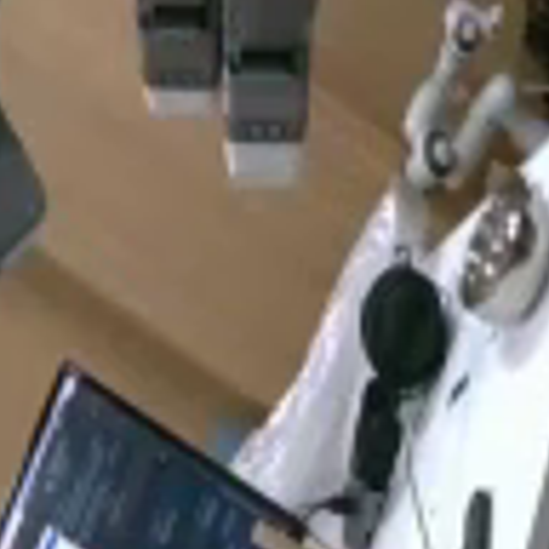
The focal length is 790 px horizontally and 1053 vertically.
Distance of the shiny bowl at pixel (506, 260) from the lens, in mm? 745
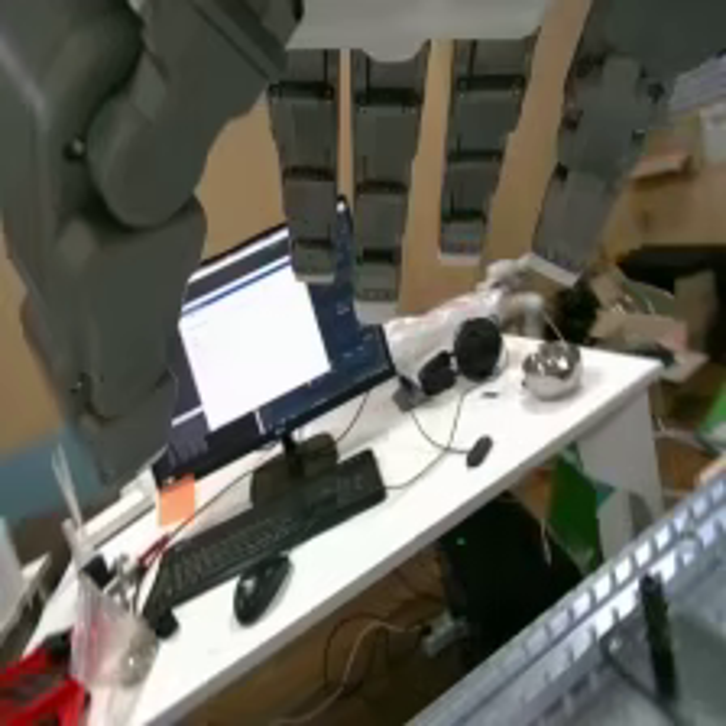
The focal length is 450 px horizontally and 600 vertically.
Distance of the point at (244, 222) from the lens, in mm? 2550
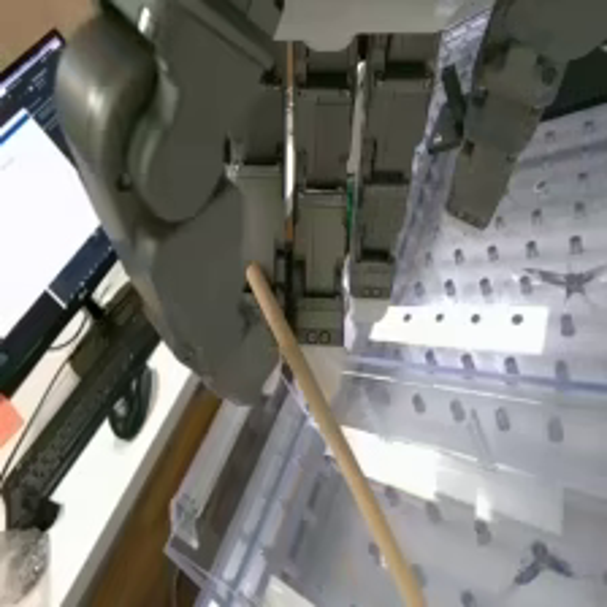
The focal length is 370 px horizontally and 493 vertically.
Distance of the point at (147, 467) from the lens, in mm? 502
